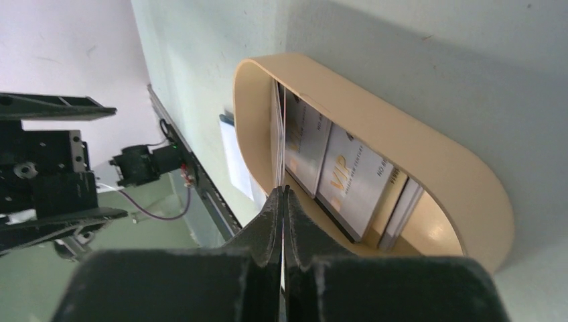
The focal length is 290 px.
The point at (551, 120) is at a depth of 101 millimeters.
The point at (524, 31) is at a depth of 99 millimeters.
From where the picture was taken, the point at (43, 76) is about 712 millimeters away.
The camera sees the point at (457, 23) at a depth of 116 millimeters.
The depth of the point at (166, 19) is 476 millimeters.
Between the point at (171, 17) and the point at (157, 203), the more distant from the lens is the point at (157, 203).
